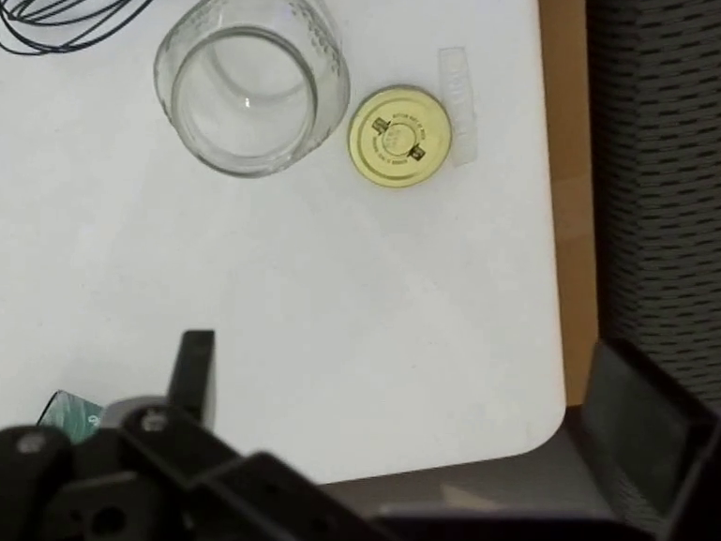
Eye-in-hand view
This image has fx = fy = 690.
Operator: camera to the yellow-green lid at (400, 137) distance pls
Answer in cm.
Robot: 45.4 centimeters
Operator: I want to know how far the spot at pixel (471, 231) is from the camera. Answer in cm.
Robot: 49.5 centimeters
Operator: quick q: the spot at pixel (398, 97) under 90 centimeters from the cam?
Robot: yep
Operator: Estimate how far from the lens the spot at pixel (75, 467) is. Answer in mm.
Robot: 104 millimeters
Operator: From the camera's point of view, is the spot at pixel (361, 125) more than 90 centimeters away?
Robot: nope
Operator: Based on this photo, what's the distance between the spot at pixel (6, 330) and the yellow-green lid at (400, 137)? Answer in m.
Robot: 0.337 meters
